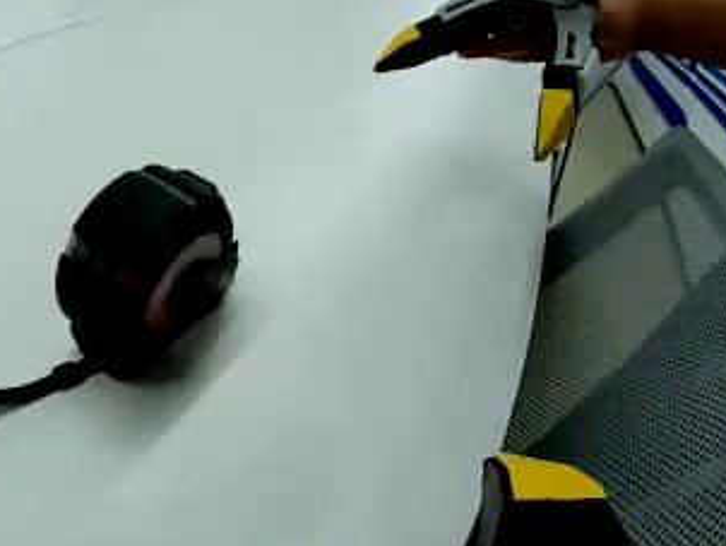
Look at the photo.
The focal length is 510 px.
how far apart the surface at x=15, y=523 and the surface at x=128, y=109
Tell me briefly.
Roughly 34.5 cm in a straight line.
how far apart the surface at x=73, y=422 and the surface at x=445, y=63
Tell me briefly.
Roughly 70.7 cm in a straight line.
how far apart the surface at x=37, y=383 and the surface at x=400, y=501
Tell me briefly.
Roughly 17.6 cm in a straight line.
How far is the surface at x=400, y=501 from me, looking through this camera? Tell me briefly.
22.3 cm, roughly.
